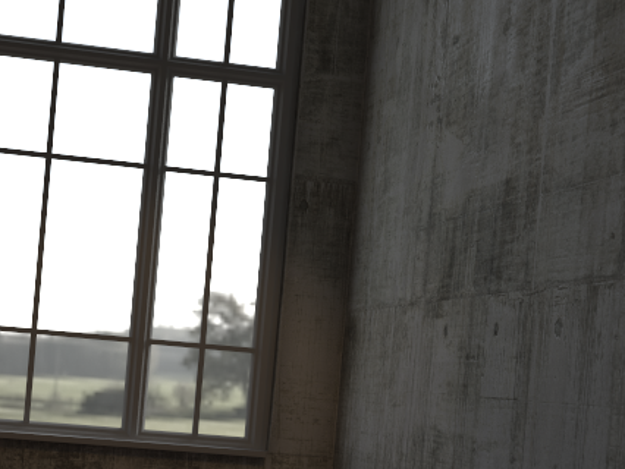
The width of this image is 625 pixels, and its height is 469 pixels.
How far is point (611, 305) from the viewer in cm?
473

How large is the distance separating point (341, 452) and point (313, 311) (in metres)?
0.86

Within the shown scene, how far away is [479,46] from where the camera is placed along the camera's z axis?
6.30 m

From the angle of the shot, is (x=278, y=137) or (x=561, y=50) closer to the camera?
(x=561, y=50)

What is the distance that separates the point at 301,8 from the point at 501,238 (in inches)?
112

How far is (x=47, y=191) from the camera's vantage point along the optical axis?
7.59m

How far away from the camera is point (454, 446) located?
5.98 meters

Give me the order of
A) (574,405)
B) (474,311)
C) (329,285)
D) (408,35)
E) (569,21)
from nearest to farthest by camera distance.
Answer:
(574,405) < (569,21) < (474,311) < (408,35) < (329,285)

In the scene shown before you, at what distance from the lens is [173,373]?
25.2ft

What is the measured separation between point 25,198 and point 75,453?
152 centimetres

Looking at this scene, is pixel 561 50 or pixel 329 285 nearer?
pixel 561 50

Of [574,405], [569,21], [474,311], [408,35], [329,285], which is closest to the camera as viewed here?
[574,405]

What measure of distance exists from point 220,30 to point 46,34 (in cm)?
105

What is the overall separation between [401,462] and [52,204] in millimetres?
2579

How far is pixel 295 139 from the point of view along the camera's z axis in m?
7.95

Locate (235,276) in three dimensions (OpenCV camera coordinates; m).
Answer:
(-0.46, 0.25, 7.84)

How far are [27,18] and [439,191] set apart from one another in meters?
2.75

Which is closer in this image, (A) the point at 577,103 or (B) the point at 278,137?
(A) the point at 577,103

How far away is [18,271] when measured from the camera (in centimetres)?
751

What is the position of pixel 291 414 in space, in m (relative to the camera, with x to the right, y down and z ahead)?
(-0.12, 1.08, 7.78)

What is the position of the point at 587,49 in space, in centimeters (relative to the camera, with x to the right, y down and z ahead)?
(104, -70, 518)

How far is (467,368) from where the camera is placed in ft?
19.5

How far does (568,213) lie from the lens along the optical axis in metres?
5.15
